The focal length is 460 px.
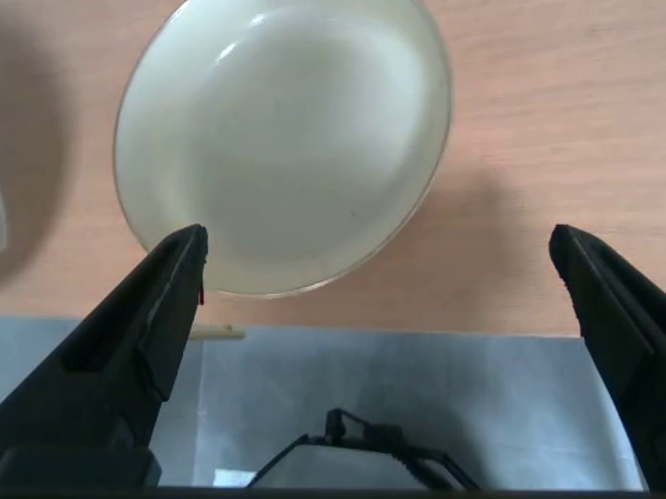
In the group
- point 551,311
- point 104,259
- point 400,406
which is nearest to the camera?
point 551,311

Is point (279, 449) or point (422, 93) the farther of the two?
point (279, 449)

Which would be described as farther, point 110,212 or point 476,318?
point 110,212

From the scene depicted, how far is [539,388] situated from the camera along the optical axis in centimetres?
87.6

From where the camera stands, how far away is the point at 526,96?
18.2 centimetres

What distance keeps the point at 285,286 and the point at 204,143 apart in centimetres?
8.8

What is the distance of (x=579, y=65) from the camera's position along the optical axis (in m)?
0.18

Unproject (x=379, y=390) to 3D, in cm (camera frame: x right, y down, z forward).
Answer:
(10.0, 30.0, 96.1)

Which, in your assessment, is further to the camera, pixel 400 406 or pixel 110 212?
pixel 400 406

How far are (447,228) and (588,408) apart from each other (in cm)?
86.1

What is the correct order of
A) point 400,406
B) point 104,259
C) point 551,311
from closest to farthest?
point 551,311 → point 104,259 → point 400,406

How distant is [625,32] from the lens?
0.18 meters

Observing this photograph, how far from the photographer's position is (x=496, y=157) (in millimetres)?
180

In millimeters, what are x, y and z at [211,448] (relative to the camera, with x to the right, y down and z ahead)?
(-280, 463, 1061)

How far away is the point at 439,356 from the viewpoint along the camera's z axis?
93.3 cm

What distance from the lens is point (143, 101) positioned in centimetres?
21.4

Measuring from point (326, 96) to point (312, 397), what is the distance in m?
0.89

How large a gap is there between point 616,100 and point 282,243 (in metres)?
0.15

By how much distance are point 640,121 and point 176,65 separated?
203 millimetres

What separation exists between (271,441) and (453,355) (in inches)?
17.71

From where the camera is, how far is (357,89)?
20.6 centimetres

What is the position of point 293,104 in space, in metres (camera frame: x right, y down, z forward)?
(-0.018, -0.068, 0.215)

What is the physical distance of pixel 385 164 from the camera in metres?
0.19
